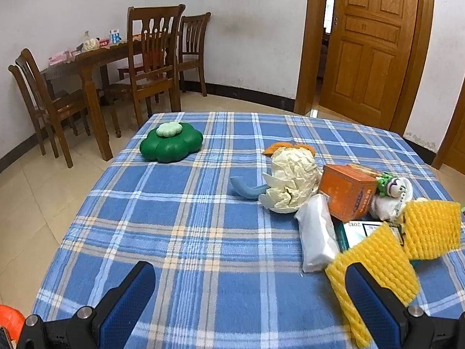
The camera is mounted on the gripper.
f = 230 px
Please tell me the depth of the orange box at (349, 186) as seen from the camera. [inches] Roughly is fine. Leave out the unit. 8
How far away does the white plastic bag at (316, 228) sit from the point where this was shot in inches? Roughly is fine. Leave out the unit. 7
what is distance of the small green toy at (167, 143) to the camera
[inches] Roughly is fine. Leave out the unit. 11
